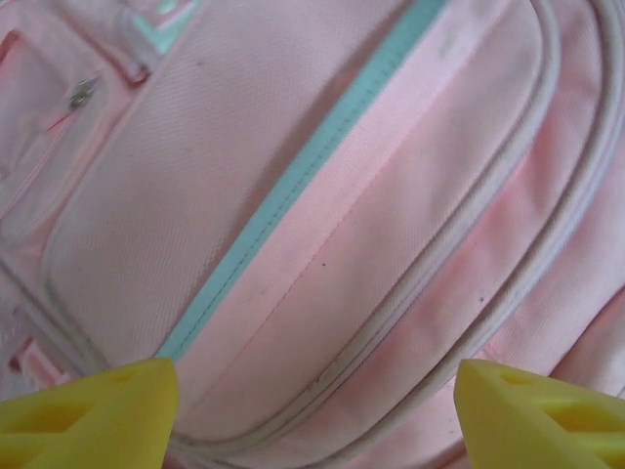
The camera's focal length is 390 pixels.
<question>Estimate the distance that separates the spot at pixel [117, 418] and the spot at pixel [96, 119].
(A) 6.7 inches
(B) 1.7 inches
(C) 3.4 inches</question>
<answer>A</answer>
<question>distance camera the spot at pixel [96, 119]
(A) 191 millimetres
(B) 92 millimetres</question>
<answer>A</answer>
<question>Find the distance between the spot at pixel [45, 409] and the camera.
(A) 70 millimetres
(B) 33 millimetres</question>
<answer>A</answer>
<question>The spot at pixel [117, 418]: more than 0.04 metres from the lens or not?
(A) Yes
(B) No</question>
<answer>A</answer>
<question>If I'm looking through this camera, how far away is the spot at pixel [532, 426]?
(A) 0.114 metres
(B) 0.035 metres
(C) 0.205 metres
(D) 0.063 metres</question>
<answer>D</answer>
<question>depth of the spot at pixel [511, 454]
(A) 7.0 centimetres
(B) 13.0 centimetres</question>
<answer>A</answer>
